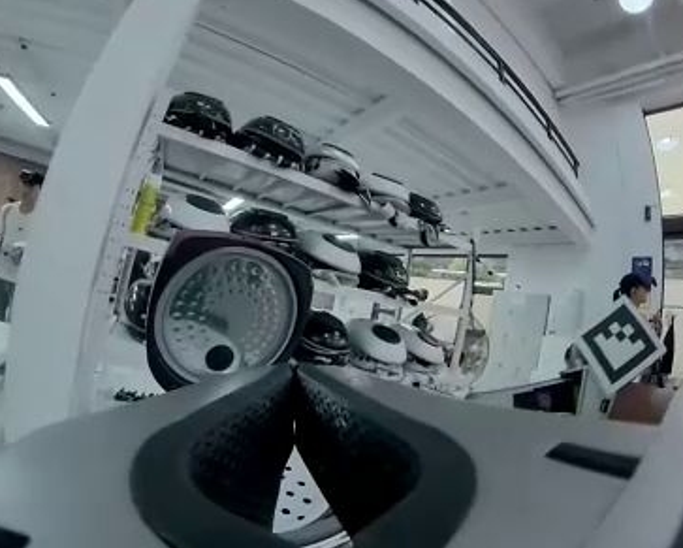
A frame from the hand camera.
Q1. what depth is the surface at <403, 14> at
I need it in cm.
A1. 120

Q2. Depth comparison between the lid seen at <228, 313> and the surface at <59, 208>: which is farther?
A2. surface at <59, 208>

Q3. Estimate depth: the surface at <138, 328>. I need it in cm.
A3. 96

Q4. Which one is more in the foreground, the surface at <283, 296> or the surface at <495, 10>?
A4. surface at <283, 296>

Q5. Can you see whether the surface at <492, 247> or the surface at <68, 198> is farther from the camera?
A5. surface at <492, 247>

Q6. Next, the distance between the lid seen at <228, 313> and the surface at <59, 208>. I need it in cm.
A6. 72

